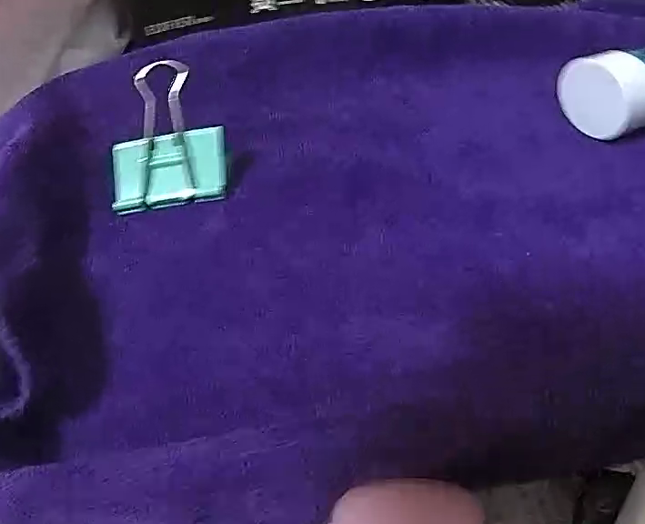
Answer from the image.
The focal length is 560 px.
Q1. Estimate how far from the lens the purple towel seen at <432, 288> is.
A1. Approximately 0.163 metres.

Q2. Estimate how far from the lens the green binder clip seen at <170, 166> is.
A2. Approximately 0.199 metres.

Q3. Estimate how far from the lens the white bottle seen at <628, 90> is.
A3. Approximately 0.195 metres.

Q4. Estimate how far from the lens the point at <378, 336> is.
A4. Approximately 0.152 metres.

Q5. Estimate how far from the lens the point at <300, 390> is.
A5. Approximately 0.142 metres.

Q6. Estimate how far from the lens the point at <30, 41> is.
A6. Approximately 0.264 metres.

